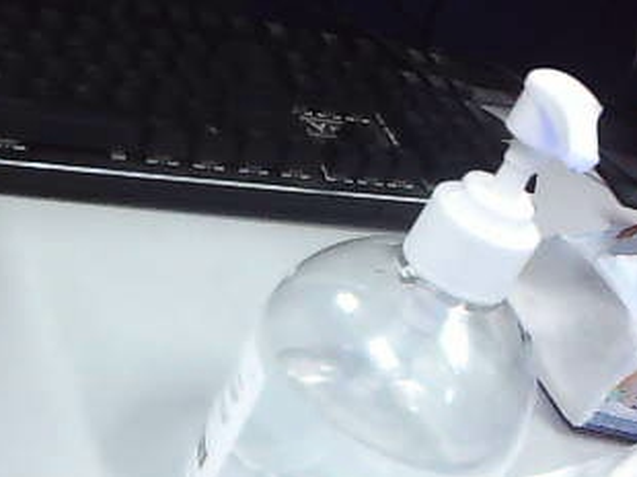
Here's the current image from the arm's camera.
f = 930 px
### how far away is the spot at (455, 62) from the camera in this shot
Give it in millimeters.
About 748 mm

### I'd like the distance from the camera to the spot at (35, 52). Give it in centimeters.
About 42 cm

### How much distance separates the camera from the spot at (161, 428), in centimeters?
About 32 cm

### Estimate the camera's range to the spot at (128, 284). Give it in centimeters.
About 37 cm

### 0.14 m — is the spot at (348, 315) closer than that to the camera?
No

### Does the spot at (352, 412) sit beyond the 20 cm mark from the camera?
Yes

